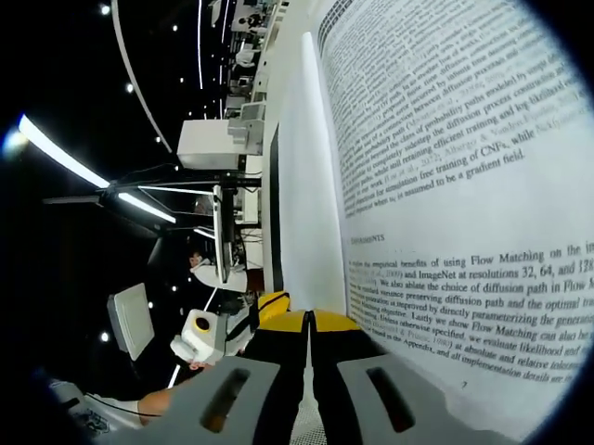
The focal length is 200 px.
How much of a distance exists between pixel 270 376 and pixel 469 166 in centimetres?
9.0

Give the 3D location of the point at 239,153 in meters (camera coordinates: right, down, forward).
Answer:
(-1.353, -1.526, 3.718)

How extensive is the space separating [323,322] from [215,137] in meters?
4.487

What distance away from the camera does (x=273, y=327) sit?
0.088 meters

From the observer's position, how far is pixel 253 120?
2870mm

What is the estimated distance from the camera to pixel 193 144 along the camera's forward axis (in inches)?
139.74

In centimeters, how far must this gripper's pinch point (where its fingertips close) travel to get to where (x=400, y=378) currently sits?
8.4

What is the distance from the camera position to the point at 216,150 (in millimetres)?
3634

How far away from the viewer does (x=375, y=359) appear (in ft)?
0.201

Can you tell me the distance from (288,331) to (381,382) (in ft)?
0.170

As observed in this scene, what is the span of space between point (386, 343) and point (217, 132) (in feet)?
15.017

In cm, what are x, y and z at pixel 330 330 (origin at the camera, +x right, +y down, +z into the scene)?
(1.3, 5.3, 8.9)

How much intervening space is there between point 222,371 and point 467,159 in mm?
102

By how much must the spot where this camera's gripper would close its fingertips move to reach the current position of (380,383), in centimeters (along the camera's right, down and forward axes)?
(2.4, -0.3, -7.4)

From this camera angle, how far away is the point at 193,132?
3.557m

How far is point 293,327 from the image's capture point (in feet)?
0.297

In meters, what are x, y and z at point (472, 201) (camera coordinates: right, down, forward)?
(0.043, -0.007, 0.037)

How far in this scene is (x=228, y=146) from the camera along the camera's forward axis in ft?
12.048

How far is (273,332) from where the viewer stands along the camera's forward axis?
84 mm
